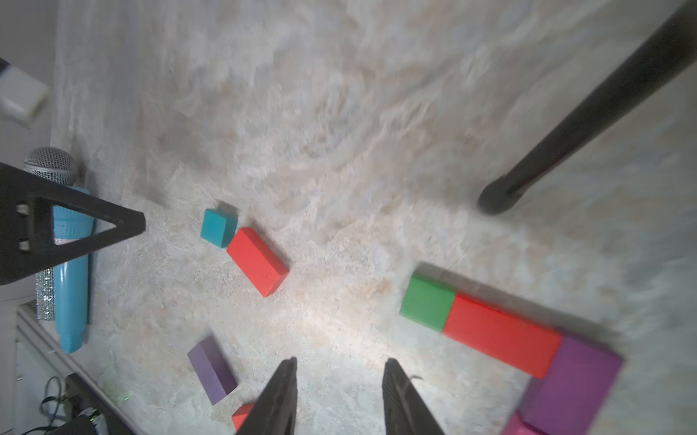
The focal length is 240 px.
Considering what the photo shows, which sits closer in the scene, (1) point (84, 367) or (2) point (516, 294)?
(2) point (516, 294)

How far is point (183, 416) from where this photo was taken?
309 millimetres

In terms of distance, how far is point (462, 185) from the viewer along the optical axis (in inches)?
6.96

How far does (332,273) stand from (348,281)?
16mm

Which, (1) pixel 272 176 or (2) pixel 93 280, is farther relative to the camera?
(2) pixel 93 280

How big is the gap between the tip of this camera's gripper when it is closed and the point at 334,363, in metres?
0.143

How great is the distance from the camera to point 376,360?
207 millimetres

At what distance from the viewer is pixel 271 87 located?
238mm

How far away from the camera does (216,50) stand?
262 millimetres

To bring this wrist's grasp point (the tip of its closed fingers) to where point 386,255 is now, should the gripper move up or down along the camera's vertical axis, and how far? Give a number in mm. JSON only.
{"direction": "up", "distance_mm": 29}

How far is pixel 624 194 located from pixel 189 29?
0.409 m

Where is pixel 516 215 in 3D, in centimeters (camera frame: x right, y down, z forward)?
(12.0, -0.8, 16.5)

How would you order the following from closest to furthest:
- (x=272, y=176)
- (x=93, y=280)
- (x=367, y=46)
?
(x=367, y=46) < (x=272, y=176) < (x=93, y=280)

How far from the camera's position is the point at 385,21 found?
0.633 feet

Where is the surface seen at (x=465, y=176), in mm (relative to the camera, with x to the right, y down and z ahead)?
(91, -35, 175)

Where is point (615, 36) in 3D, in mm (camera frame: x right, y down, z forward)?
(161, -104, 142)

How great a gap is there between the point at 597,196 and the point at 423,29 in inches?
6.18

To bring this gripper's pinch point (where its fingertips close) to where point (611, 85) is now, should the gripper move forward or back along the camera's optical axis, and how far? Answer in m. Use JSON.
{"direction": "back", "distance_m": 0.022}

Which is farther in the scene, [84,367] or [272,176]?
[84,367]

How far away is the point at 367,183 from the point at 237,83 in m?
0.173

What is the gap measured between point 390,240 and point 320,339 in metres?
0.109

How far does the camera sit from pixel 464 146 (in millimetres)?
175

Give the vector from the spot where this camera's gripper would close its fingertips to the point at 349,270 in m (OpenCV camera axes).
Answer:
(0.009, -0.015, 0.118)

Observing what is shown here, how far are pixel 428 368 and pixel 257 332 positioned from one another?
0.557ft

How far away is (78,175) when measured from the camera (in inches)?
14.96

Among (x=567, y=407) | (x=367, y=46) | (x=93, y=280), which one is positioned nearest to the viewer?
(x=567, y=407)

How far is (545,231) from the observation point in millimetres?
159
